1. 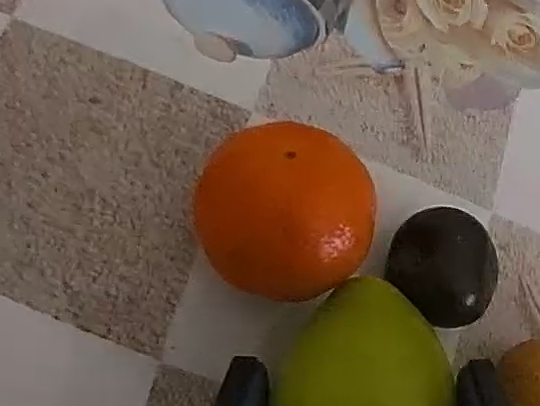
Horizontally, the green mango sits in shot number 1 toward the right.
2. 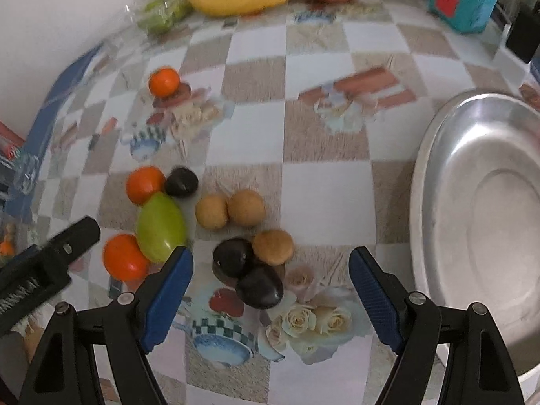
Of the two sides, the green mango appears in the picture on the left.
